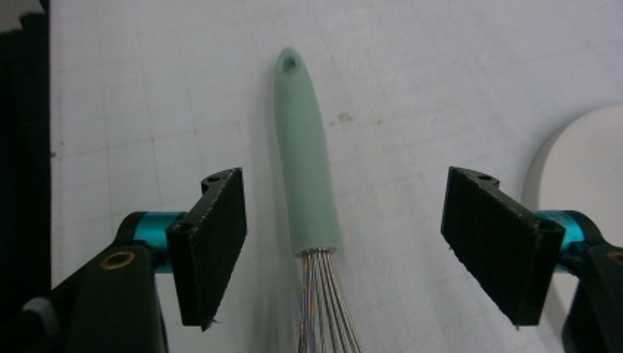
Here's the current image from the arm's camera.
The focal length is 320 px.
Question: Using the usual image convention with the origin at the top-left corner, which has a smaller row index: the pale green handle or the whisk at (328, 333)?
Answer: the pale green handle

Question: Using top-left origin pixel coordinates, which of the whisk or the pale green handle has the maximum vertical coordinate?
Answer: the whisk

